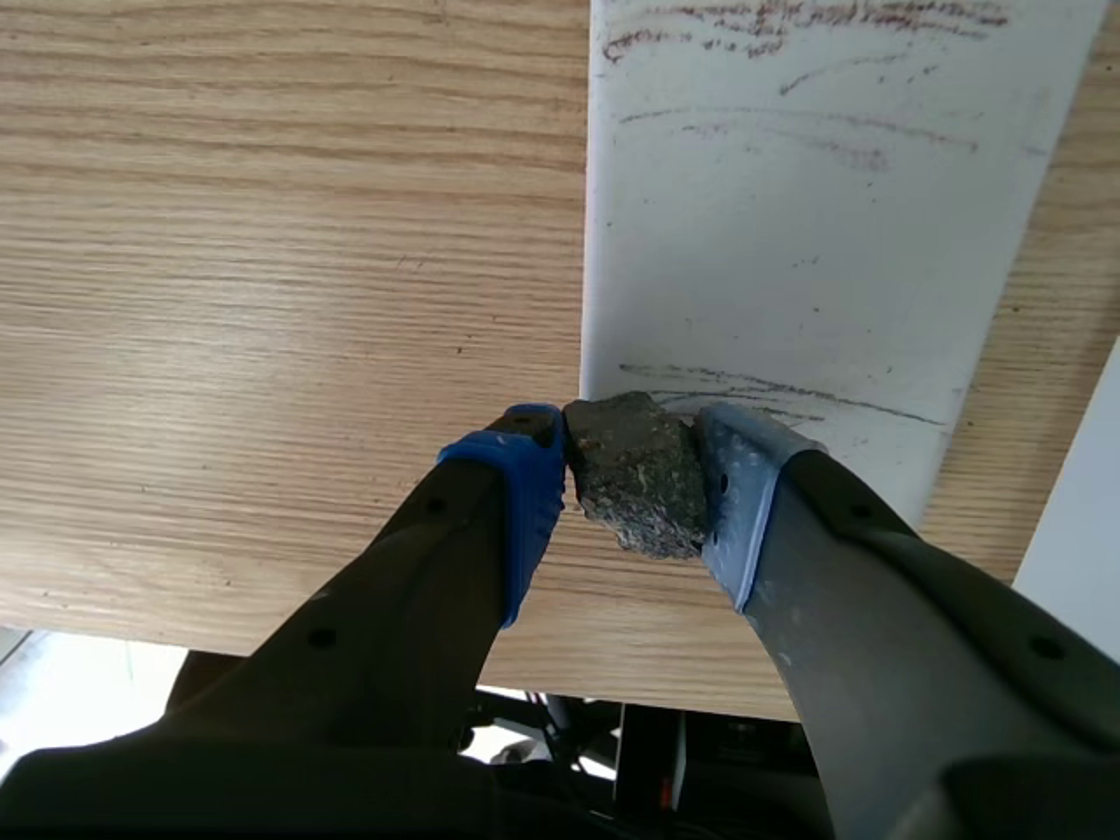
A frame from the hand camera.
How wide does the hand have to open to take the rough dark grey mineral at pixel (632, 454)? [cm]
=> 2.3
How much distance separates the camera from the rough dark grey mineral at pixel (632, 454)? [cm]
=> 12.1
